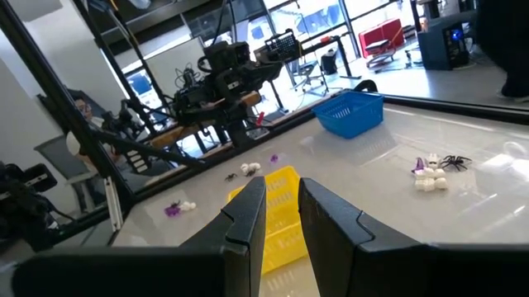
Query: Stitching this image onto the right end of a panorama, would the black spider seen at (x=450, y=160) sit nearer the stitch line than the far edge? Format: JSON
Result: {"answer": "no"}
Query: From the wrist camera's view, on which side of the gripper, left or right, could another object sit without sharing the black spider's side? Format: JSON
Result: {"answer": "left"}
